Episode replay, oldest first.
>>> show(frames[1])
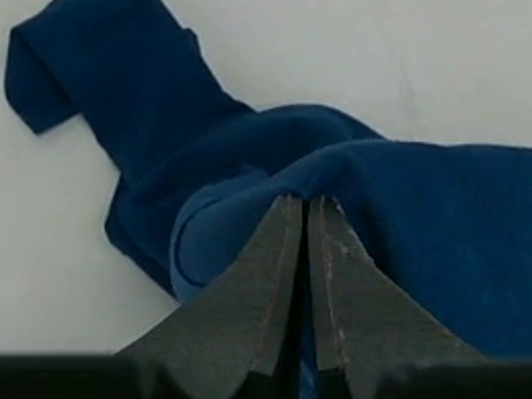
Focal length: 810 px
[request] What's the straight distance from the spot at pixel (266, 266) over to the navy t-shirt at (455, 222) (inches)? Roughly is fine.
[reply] 3 inches.
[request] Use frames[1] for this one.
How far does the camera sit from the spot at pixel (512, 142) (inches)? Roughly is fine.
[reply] 20 inches.
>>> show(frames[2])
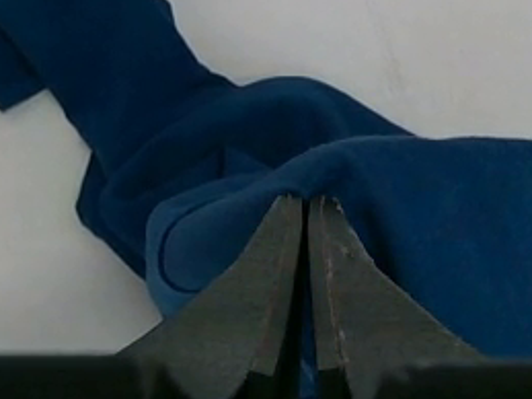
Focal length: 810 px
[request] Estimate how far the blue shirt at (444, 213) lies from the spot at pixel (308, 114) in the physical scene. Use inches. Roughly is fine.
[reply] 12 inches.
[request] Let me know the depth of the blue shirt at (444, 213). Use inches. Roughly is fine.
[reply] 6 inches.
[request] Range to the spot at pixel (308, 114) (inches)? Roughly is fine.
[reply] 18 inches.
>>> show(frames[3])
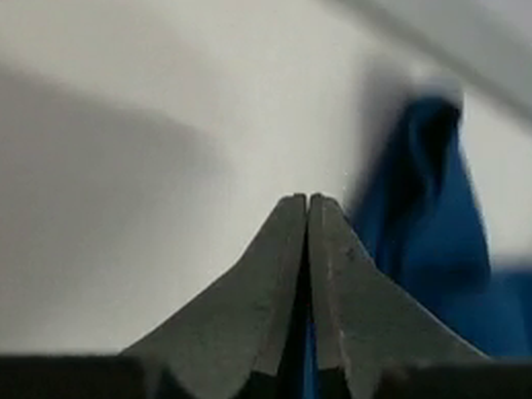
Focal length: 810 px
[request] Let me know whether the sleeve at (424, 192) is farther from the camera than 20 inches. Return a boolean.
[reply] False
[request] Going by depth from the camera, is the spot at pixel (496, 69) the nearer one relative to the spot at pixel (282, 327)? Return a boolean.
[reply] False
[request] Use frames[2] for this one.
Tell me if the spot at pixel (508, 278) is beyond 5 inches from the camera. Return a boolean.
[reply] True
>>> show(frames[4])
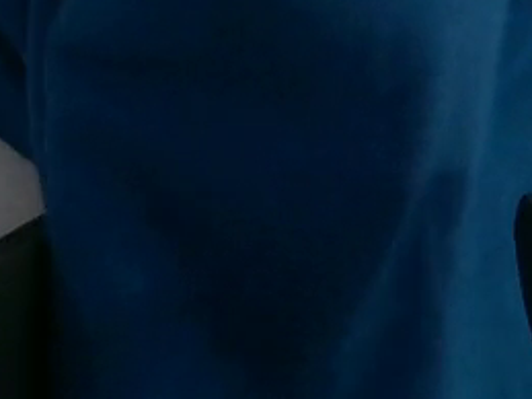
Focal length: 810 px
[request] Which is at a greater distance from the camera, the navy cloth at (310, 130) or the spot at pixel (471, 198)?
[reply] The spot at pixel (471, 198).
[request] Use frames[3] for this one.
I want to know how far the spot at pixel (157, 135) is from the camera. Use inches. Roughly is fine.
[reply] 6 inches.
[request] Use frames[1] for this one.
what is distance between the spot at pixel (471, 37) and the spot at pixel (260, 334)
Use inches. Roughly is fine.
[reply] 19 inches.
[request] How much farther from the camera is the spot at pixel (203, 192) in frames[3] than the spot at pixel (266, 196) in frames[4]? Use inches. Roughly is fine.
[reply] 2 inches.
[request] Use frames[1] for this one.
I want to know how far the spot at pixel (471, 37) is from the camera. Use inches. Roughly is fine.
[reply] 21 inches.
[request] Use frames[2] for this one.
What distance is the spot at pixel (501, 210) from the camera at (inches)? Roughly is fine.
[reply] 7 inches.
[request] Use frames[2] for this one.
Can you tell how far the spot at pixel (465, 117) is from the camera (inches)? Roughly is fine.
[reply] 19 inches.
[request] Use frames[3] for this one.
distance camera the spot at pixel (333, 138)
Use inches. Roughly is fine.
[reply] 7 inches.
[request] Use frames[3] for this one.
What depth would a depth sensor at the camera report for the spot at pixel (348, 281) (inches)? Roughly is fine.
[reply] 4 inches.
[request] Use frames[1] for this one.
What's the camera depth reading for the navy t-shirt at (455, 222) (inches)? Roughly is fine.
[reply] 6 inches.
